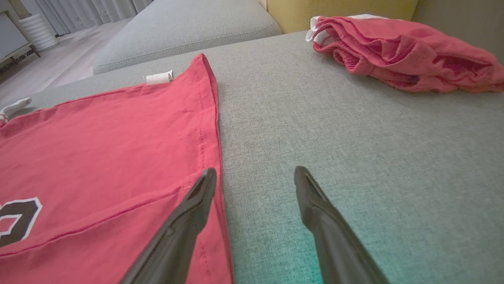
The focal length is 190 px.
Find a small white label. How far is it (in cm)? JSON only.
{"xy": [158, 77], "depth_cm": 22.1}
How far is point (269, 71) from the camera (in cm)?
23.0
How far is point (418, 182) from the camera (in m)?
0.125
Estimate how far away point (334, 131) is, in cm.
15.7
